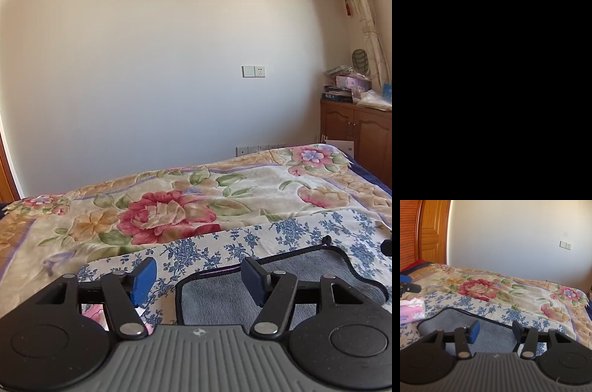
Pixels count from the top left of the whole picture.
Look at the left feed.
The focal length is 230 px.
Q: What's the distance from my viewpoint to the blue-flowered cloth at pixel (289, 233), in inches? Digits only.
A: 17.2
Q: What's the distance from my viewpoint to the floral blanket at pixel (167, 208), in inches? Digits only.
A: 24.9
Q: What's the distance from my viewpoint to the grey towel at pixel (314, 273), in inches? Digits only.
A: 12.5
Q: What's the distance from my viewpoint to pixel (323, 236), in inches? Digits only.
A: 16.2
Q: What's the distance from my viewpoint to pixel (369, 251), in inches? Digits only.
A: 13.4
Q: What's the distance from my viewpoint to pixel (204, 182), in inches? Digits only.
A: 29.6
